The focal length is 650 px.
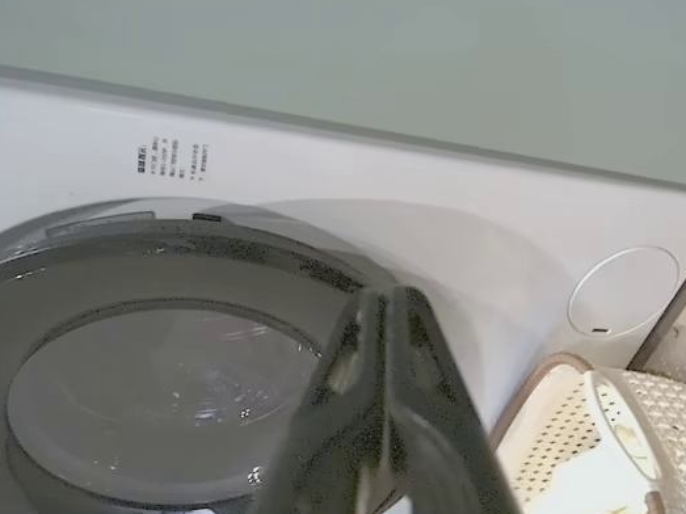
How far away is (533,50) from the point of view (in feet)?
1.420

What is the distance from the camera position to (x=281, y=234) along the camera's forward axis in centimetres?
50.0

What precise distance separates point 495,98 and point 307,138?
0.451ft

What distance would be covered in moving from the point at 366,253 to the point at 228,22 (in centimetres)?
20.9

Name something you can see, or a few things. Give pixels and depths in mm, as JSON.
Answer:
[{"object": "door", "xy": [147, 386], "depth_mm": 607}]

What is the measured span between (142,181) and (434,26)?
22.7 cm

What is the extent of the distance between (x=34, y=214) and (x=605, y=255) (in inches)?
18.13

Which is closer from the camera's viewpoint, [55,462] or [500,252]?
[500,252]

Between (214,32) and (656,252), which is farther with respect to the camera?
(656,252)

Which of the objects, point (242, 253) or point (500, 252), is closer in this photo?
point (242, 253)

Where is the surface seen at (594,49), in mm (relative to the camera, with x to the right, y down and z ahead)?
(179, -147, 438)

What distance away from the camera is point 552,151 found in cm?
48.5

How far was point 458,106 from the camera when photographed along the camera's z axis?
451 mm

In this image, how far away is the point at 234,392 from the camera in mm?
634

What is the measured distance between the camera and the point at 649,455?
48.0 centimetres

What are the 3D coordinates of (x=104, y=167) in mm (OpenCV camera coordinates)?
(-161, -61, 445)

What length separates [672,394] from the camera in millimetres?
550

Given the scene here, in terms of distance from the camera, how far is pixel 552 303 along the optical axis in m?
0.585
